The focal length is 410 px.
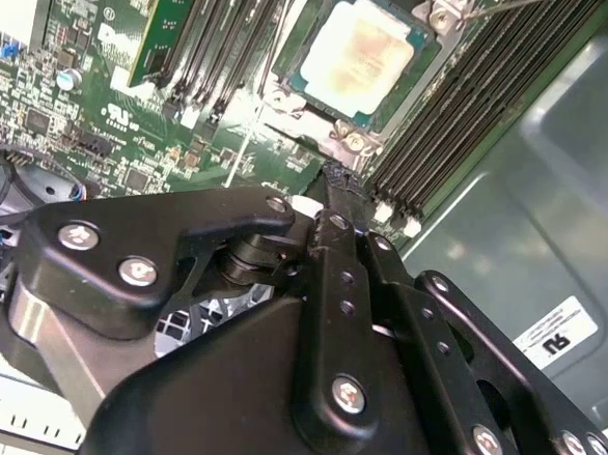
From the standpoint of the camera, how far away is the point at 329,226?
0.397 ft

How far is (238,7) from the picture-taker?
0.604 feet

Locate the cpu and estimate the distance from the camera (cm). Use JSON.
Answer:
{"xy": [355, 53], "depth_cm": 18.9}

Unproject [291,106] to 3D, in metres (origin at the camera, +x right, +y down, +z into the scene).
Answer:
(-0.007, -0.062, 0.208)

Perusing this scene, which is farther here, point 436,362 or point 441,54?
point 441,54

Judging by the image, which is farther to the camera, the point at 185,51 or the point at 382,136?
the point at 382,136

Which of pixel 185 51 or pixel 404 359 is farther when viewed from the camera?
pixel 185 51

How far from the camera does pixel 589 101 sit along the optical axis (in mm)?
182

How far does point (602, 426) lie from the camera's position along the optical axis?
0.118 meters

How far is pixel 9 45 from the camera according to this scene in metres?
0.198

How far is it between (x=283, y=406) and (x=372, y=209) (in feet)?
0.581

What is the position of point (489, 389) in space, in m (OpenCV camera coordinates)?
(0.044, 0.039, 0.099)

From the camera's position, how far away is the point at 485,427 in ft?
0.227

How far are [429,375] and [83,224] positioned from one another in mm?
68

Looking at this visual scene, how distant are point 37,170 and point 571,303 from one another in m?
0.287

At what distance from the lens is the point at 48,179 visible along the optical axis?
0.838 feet

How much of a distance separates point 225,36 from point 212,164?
0.070m

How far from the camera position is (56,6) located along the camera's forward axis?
18.7 centimetres
